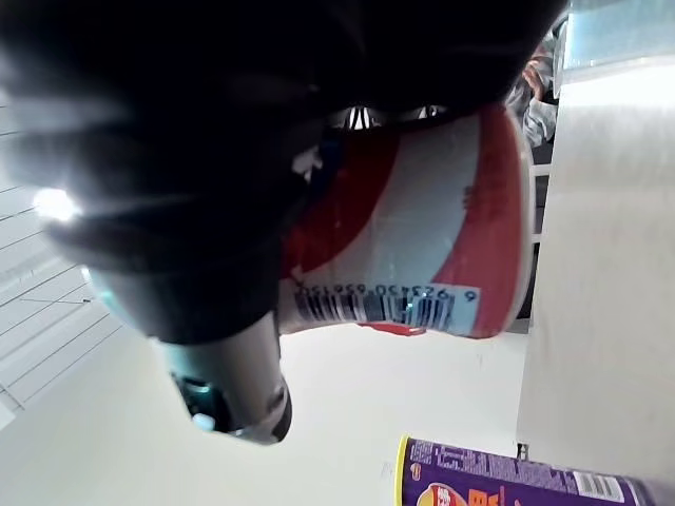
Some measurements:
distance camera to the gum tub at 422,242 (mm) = 79
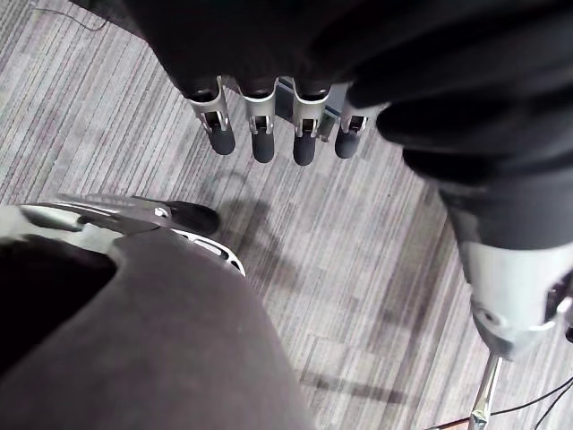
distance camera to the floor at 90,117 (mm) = 501
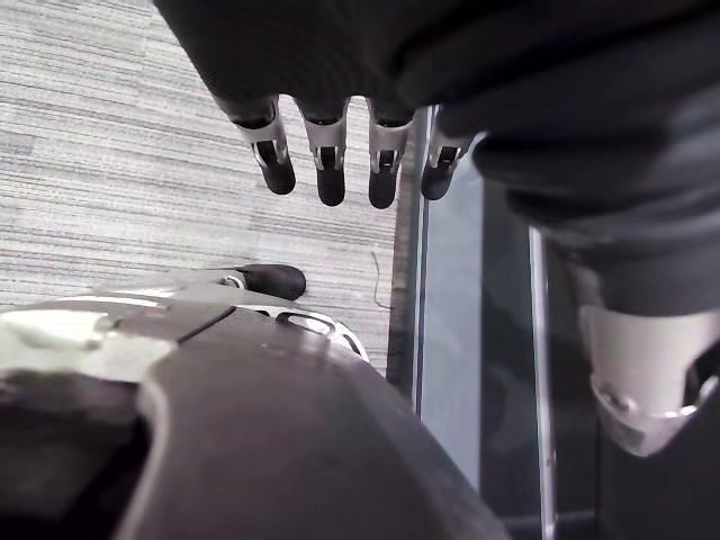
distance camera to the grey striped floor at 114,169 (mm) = 511
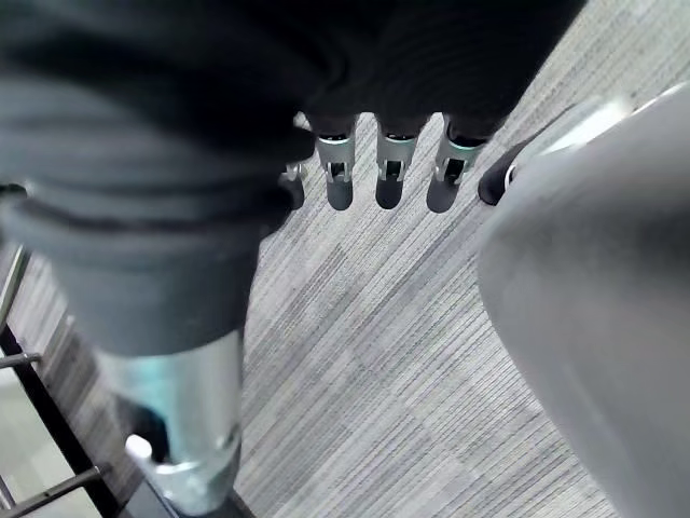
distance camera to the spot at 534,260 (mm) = 165
